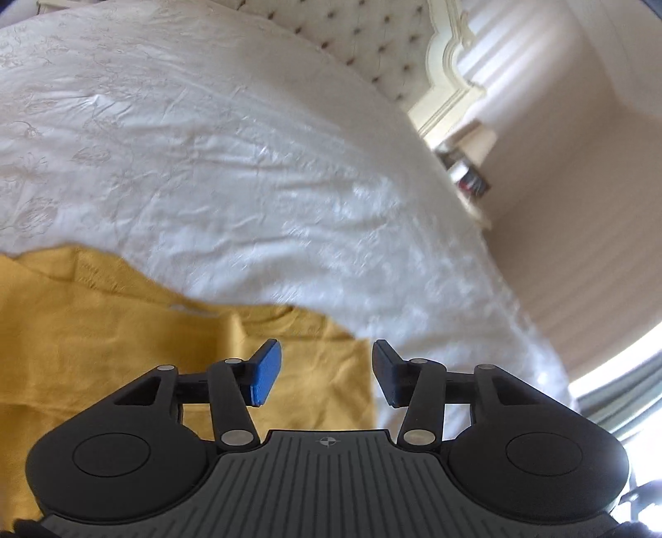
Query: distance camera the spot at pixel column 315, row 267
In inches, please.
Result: That's 17.5 in.
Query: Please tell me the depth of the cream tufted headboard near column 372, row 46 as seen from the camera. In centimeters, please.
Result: Looks like 119.1 cm.
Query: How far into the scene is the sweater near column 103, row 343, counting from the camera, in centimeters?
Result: It's roughly 21.6 cm from the lens.
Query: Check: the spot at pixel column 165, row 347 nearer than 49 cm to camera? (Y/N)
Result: Y
